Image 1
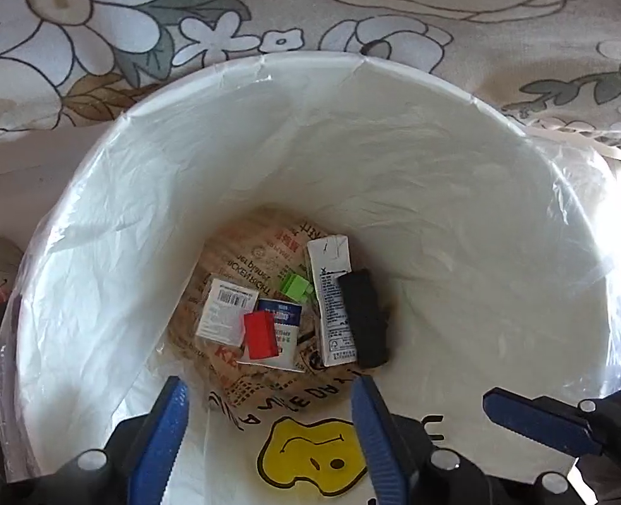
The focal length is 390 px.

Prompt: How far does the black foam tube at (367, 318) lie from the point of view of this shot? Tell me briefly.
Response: Close to 34.5 centimetres.

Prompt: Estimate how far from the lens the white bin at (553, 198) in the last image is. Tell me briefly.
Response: Looks like 13.9 centimetres.

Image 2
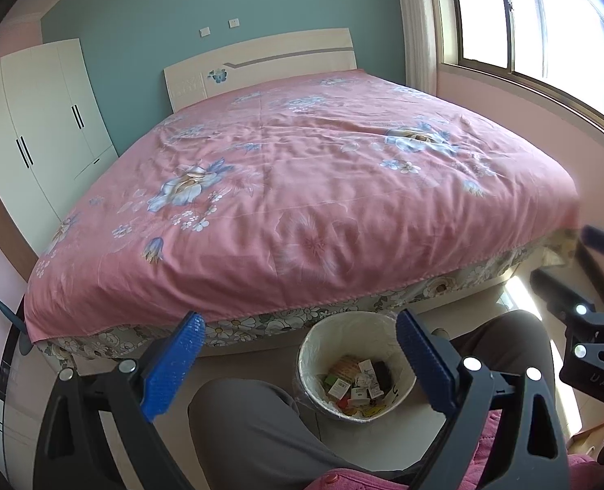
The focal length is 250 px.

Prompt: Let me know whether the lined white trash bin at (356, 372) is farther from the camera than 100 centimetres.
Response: no

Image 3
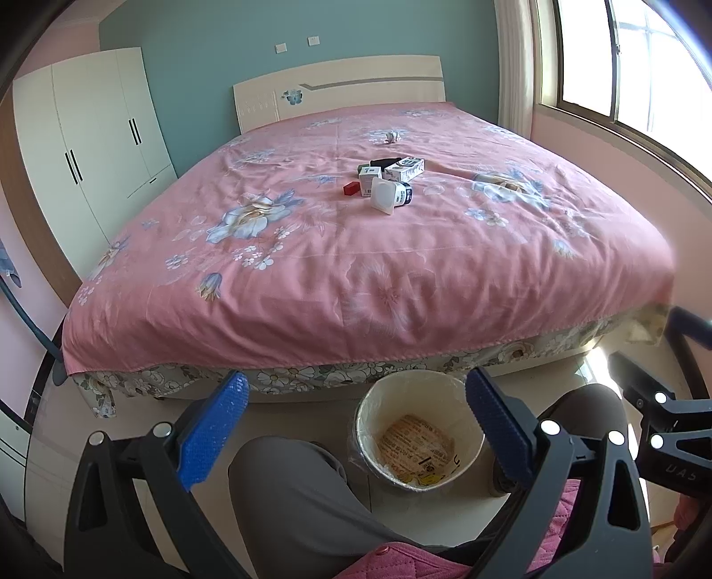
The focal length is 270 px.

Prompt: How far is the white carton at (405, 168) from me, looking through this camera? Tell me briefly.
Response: It's roughly 58.8 centimetres from the lens.

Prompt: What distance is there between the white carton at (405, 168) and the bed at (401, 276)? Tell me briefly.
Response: ~34.0 centimetres

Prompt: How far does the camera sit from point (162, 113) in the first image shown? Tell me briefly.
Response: Its depth is about 10.6 centimetres.

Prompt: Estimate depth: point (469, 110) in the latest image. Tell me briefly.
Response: The camera is 187.5 centimetres from point (469, 110) in the latest image.

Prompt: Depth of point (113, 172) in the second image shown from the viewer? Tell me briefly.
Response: The depth is 88.4 centimetres.

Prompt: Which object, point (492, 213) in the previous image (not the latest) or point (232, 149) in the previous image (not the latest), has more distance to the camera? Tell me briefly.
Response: Point (232, 149) in the previous image (not the latest) is more distant.

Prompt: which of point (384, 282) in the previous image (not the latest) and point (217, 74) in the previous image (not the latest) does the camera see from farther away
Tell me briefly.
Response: Point (217, 74) in the previous image (not the latest) sits farther back.

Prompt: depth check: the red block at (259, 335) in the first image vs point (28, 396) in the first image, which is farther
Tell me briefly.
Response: I think the red block at (259, 335) in the first image.

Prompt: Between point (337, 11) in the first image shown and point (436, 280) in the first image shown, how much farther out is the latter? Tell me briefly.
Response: Close to 18.1 centimetres.

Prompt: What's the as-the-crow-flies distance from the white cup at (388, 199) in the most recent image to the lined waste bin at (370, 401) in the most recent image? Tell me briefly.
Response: Approximately 39.6 centimetres.

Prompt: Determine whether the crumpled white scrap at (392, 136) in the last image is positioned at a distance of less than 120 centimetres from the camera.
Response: yes

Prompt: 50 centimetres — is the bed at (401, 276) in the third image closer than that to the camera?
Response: yes

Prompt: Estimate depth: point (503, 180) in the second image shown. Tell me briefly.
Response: Around 39.8 centimetres.

